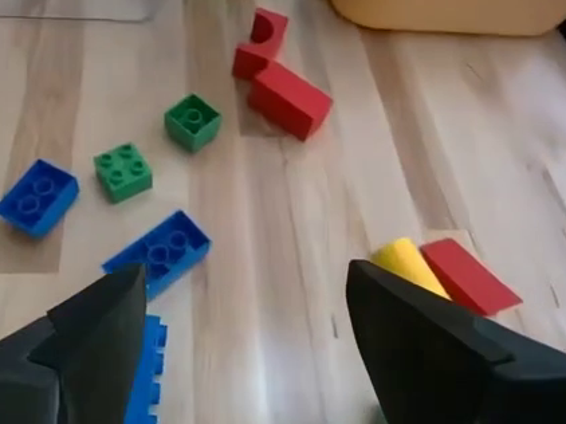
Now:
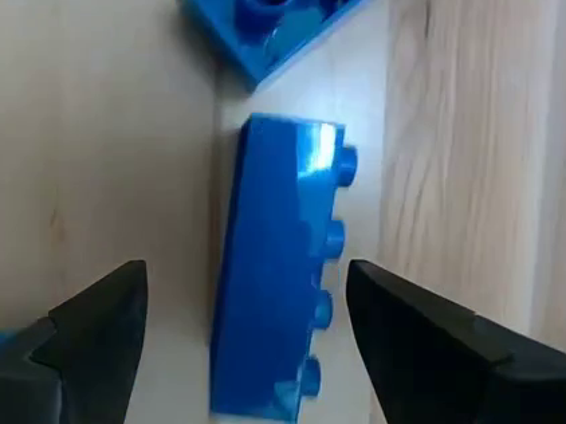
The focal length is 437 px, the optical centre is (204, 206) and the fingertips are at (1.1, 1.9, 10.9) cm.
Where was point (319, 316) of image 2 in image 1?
[153, 396]
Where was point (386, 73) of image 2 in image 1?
[191, 303]
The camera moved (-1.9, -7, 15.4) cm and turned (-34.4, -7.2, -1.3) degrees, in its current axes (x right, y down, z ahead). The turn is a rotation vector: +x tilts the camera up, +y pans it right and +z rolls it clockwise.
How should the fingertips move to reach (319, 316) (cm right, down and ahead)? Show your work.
Match in image 1: (153, 396)
Lens distortion: small
With the camera's turn undone = (153, 396) rotated by (34.4, 7.2, 1.3) degrees = (210, 121)
Shift in y = 121 - 316 = -195 px
Pixels from centre = 121 - 206 = -85 px
Depth = (focal length * move down - pixels from centre * move ahead) / shift = (437 * (-7) - (-85) * 15.4) / (-195) = (-3059 - (-1309)) / (-195) = -1750 / (-195) = 9.0 cm
Right of the camera = (x - centre x) * depth / focal length = (319 - 204) * 9.0 / 437 = 2.4 cm
Down from the camera = (y - centre y) * depth / focal length = (316 - 206) * 9.0 / 437 = 2.3 cm
Offset = (right, down, depth) - fingertips = (2.4, 2.3, 9.0) - (1.1, 1.9, 10.9) = (1.3, 0.4, -1.9) cm
Between the fingers? yes
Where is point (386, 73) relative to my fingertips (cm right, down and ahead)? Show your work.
Match in image 1: (191, 303)
Lens distortion: small
With the camera's turn undone = (191, 303) rotated by (34.4, 7.2, 1.3) degrees = (249, 30)
Shift in x = 249 - 386 = -137 px
Pixels from centre = 249 - 204 = 45 px
Depth = (focal length * move right - pixels from centre * move ahead) / shift = (437 * (-1.9) - 45 * 15.4) / (-137) = (-830.3 - 693) / (-137) = -1523.3 / (-137) = 11.1 cm
Right of the camera = (x - centre x) * depth / focal length = (386 - 204) * 11.1 / 437 = 4.6 cm
Down from the camera = (y - centre y) * depth / focal length = (73 - 206) * 11.1 / 437 = -3.4 cm
Offset = (right, down, depth) - fingertips = (4.6, -3.4, 11.1) - (1.1, 1.9, 10.9) = (3.5, -5.3, 0.2) cm
Between the fingers? no
